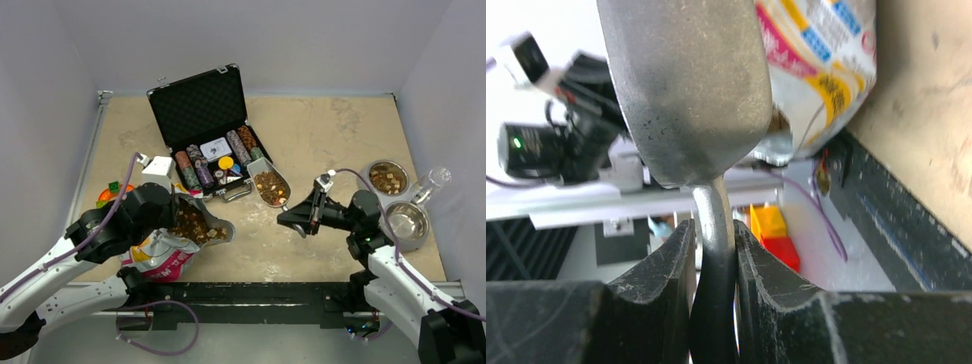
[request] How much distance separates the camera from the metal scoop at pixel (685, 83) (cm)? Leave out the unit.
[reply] 8.8
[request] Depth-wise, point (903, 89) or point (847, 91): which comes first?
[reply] point (847, 91)
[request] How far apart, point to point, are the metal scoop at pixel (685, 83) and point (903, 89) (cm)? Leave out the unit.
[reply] 31.6
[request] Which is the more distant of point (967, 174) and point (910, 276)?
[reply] point (910, 276)
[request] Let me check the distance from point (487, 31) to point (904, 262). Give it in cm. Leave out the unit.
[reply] 82.1
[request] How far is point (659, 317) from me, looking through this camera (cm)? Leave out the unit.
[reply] 6.6
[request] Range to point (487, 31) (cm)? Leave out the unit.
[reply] 63.7
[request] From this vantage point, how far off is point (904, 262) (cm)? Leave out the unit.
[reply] 35.1
